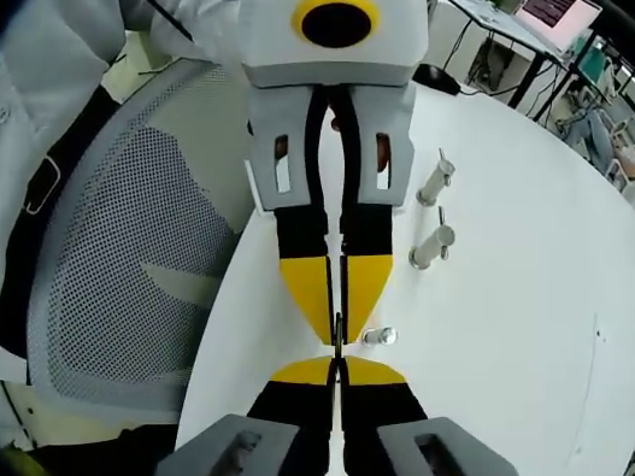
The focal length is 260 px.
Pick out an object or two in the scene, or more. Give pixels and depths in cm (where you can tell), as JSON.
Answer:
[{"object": "mesh chair", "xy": [118, 283]}, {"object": "bare metal pin", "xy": [378, 336], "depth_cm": 17.1}]

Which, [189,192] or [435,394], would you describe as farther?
[189,192]

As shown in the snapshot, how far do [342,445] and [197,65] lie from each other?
1.331 feet

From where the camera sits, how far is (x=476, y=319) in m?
0.23

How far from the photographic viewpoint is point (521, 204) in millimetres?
296

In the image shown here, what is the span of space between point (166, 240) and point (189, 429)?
19.7cm

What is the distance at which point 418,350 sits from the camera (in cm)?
22.0

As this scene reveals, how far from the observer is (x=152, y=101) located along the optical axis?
0.589ft

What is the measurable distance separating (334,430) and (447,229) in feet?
0.70

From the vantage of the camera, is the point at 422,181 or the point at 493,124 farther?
the point at 493,124

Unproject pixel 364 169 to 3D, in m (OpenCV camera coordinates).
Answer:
(0.021, -0.030, 0.108)

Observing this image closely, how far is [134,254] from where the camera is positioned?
0.19 meters

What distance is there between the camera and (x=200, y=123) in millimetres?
233

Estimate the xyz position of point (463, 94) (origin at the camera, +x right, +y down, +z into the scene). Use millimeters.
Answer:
(298, -303, 404)

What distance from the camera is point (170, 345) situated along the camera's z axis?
0.695 feet

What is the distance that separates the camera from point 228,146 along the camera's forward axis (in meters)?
0.27

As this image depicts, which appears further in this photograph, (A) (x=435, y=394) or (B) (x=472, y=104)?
(B) (x=472, y=104)

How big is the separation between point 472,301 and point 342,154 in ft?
0.78
